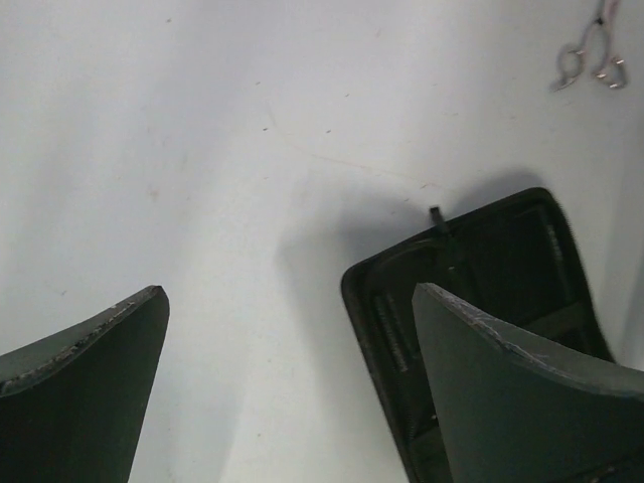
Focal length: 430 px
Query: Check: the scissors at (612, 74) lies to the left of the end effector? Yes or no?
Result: No
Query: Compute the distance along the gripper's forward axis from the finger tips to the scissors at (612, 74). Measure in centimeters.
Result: 27.6
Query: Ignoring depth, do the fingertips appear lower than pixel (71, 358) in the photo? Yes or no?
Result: No
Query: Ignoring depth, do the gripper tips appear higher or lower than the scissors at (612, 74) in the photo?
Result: Lower
